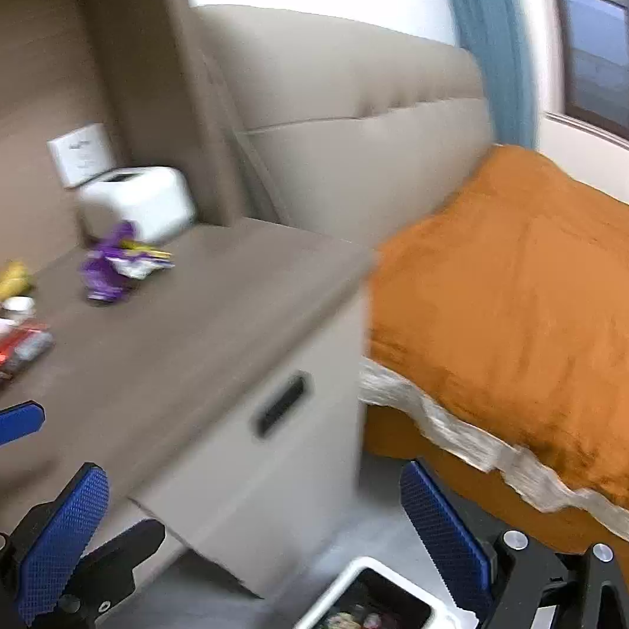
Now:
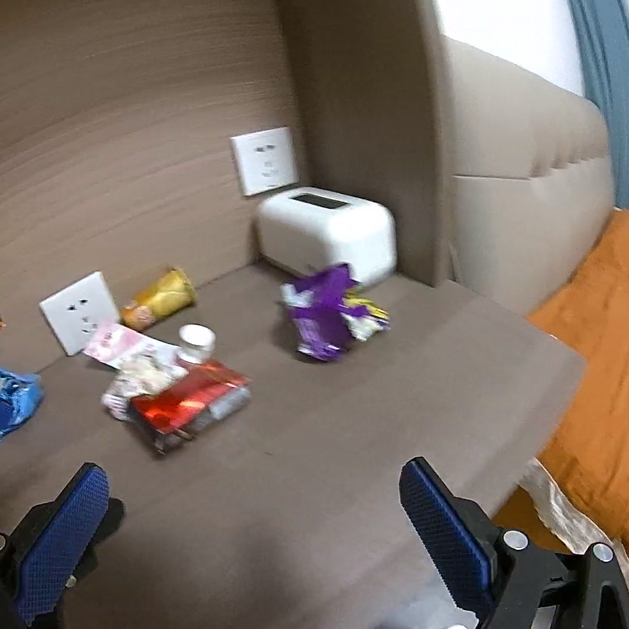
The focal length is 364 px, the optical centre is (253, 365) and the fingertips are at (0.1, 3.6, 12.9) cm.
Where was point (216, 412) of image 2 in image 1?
[24, 354]
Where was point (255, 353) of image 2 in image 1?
[68, 310]
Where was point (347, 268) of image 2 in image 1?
[129, 224]
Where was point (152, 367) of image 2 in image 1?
out of view
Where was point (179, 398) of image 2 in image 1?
out of view
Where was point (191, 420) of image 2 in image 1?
[5, 362]
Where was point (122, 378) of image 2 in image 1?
out of view
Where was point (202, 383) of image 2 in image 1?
[15, 335]
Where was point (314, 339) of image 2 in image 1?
[101, 285]
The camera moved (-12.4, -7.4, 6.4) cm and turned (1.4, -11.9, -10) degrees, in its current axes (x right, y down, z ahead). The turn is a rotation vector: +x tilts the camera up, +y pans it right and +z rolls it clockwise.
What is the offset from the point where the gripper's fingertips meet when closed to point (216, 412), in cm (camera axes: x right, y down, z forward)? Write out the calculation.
Match in image 1: (24, 354)
Lens distortion: too large to triangulate
Depth: about 29.2 cm
Right of the camera = (x - centre x) * depth / focal length = (216 - 253) * 29.2 / 364 = -3.0 cm
Down from the camera = (y - centre y) * depth / focal length = (412 - 365) * 29.2 / 364 = 3.8 cm
Offset = (right, down, depth) - fingertips = (-3.0, 3.8, 29.2) - (0.1, 3.6, 12.9) = (-3.1, 0.2, 16.3) cm
Between the fingers? no
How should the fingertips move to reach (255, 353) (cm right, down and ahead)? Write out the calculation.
Match in image 1: (68, 310)
Lens distortion: too large to triangulate
Depth: about 36.2 cm
Right of the camera = (x - centre x) * depth / focal length = (255 - 253) * 36.2 / 364 = 0.2 cm
Down from the camera = (y - centre y) * depth / focal length = (353 - 365) * 36.2 / 364 = -1.2 cm
Offset = (right, down, depth) - fingertips = (0.2, -1.2, 36.2) - (0.1, 3.6, 12.9) = (0.1, -4.8, 23.3) cm
Between the fingers? no
